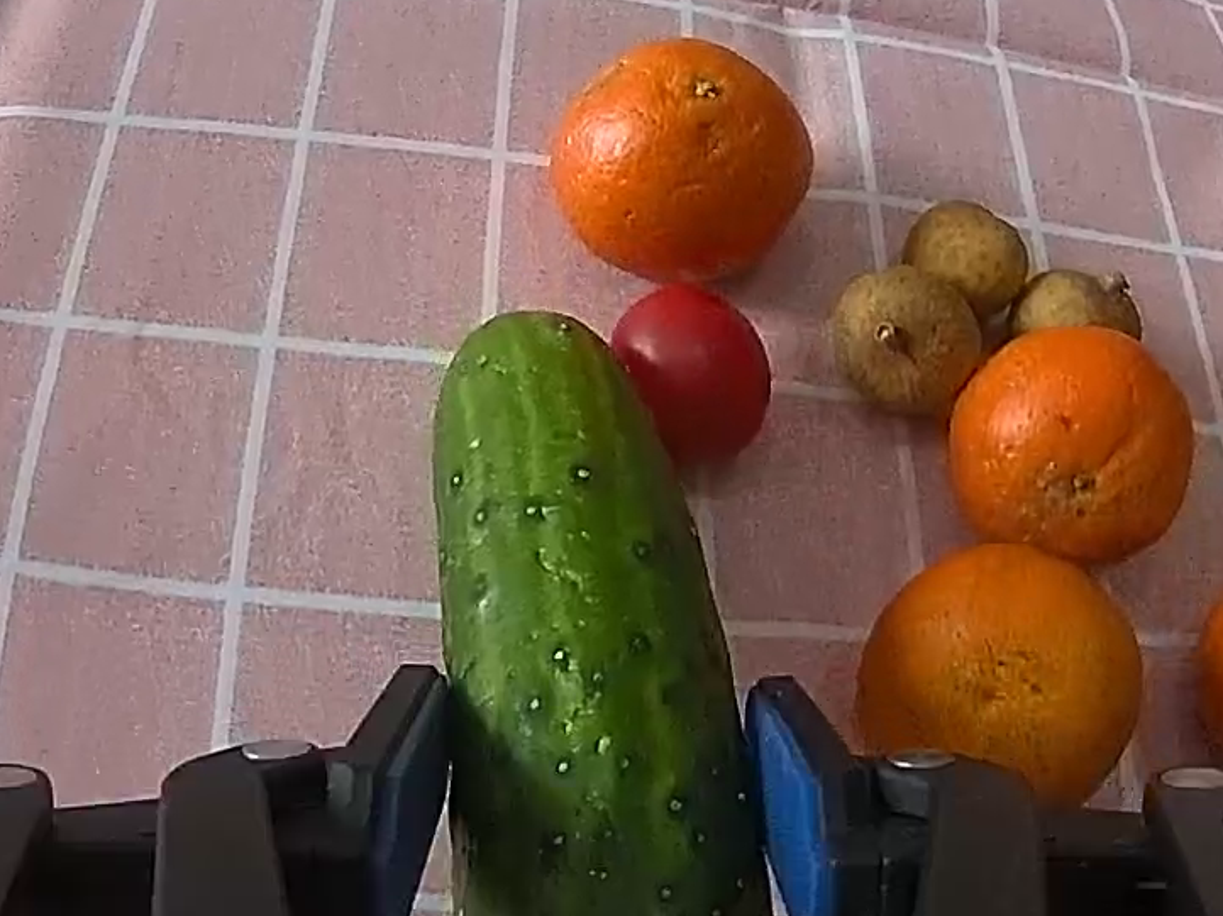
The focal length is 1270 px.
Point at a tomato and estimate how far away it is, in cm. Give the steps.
Pixel: (693, 368)
Edge pixels: (657, 288), (742, 447)
Span in pixels = √((742 - 657)² + (447 - 288)²) = 180 px
Real span ≈ 3.0 cm
Distance from the camera = focal length · real span / span in pixels = 1270 · 3.0 / 180 = 21.2 cm
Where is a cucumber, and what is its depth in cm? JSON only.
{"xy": [588, 678], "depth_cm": 13.2}
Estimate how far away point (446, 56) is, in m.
0.256
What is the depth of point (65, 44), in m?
0.242
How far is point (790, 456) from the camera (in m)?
0.226
